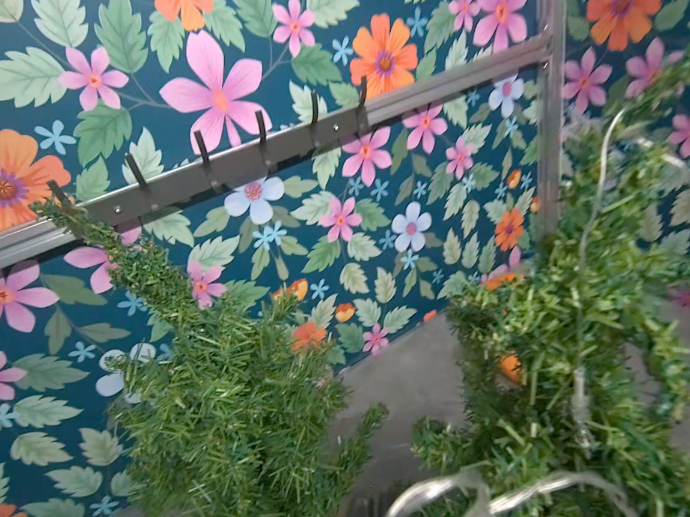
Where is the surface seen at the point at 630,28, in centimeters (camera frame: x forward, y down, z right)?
(61.9, -34.1, 45.5)

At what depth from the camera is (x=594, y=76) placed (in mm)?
696

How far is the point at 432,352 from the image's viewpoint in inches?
28.37

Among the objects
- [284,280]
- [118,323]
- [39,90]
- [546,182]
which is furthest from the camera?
[546,182]

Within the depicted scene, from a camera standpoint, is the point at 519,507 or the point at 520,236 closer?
the point at 519,507

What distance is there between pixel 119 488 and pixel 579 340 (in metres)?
0.710

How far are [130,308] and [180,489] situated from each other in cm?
28.0

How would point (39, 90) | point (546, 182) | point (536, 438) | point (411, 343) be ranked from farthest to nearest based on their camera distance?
point (546, 182), point (411, 343), point (39, 90), point (536, 438)

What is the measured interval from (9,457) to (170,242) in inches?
13.19

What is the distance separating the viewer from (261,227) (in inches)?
24.44

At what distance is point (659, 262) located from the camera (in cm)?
18.3

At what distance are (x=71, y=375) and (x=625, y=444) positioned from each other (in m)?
0.633

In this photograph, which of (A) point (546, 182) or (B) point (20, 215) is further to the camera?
(A) point (546, 182)

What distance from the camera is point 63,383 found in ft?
1.853

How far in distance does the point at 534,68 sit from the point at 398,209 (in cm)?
37.2

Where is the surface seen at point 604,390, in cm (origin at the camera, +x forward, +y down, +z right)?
(18.8, 6.3, 13.1)

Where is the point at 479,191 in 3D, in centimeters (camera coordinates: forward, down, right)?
(79.1, -12.4, 27.2)

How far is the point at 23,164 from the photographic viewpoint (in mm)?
485

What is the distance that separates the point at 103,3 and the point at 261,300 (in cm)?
38.6

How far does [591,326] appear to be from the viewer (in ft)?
0.579

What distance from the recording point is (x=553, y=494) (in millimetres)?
210

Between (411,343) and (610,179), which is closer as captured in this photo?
(610,179)

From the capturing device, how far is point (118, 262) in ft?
0.900
